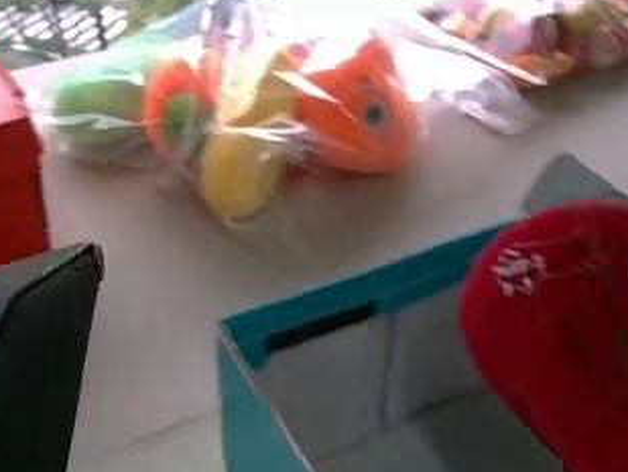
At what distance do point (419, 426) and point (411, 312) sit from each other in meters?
0.05

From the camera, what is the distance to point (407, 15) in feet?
1.88

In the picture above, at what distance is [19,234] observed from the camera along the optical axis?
403mm

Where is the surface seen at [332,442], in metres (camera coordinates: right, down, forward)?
(0.007, 0.080, 0.310)

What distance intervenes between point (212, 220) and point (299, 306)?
17.0cm

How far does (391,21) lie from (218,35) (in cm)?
13.8

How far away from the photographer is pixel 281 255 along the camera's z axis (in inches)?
16.20

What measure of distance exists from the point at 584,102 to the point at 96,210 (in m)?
0.33

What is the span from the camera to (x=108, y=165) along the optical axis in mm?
475

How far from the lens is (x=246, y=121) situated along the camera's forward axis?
0.44 metres

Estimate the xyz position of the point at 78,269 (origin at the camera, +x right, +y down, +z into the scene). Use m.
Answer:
(-0.027, 0.004, 0.093)

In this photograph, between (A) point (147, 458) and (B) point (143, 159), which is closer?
(A) point (147, 458)

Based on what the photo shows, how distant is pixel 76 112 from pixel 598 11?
0.38m

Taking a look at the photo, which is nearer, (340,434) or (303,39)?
(340,434)

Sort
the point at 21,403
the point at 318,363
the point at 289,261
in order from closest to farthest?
the point at 21,403
the point at 318,363
the point at 289,261

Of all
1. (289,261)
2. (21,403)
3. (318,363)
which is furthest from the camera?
(289,261)

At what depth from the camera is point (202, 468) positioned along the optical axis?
300 millimetres

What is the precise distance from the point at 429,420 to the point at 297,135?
0.19 meters

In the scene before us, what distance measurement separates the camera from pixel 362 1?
1.821ft

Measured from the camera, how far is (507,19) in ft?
1.93

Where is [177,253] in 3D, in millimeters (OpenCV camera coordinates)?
(-70, 9, 410)

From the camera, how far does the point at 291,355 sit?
0.930 feet
